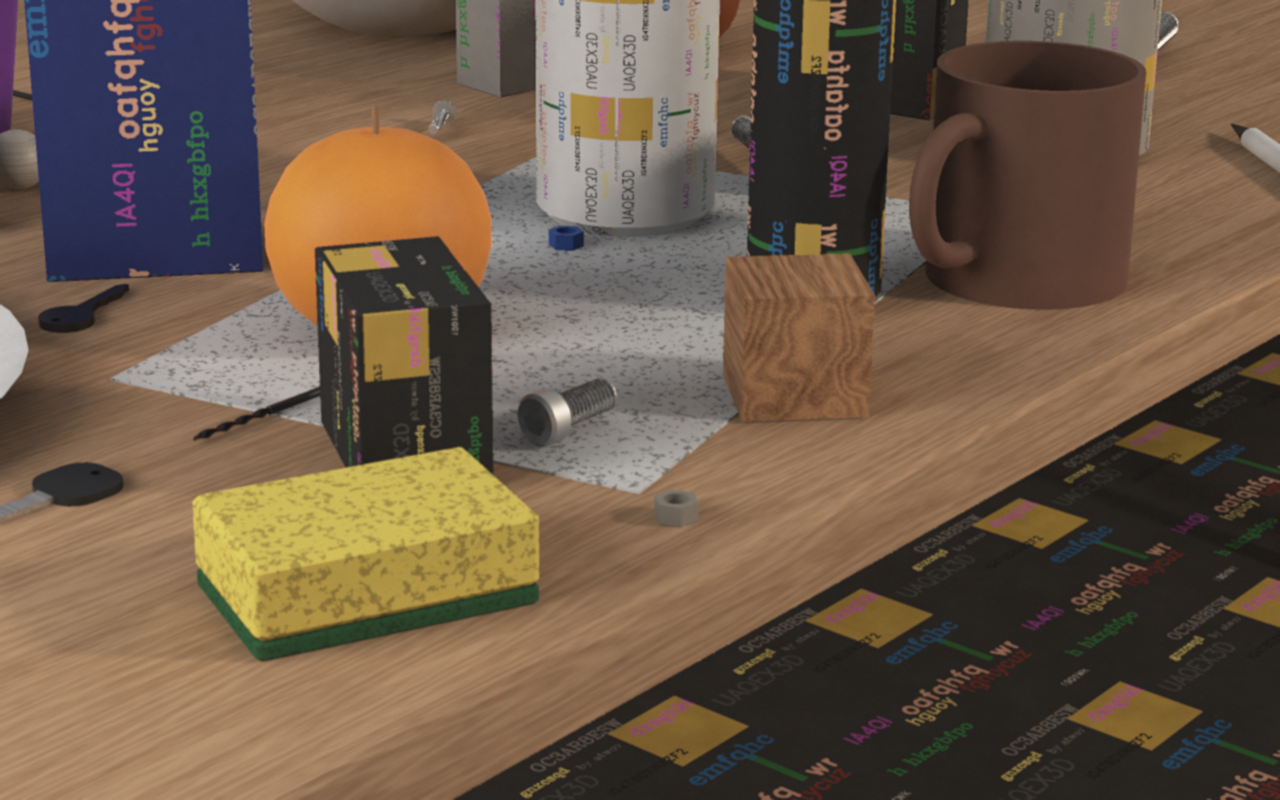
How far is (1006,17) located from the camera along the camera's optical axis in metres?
1.15

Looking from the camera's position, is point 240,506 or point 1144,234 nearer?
point 240,506

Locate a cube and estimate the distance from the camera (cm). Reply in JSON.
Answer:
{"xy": [798, 337], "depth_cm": 86.6}

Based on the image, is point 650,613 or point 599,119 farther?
point 599,119

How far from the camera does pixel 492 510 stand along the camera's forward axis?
28.97 inches

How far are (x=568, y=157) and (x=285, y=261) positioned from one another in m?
0.18

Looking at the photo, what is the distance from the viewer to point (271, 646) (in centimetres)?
70.9

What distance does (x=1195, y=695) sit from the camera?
207.5cm

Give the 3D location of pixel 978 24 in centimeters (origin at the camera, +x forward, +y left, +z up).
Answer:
(142.4, -19.0, 21.1)

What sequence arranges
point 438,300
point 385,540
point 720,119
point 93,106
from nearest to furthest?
point 385,540, point 438,300, point 93,106, point 720,119

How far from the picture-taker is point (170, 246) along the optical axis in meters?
1.01

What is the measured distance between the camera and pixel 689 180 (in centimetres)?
105.8

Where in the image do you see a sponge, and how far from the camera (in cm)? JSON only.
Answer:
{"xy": [364, 552], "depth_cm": 71.2}

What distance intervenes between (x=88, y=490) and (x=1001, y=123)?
0.38 metres

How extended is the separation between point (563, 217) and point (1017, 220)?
0.20 meters

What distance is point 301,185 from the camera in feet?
2.99

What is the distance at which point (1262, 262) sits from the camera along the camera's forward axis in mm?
1044

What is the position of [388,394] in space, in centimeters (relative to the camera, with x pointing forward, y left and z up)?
(79.8, 7.9, 0.2)

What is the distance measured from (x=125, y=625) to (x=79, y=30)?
32.2 centimetres
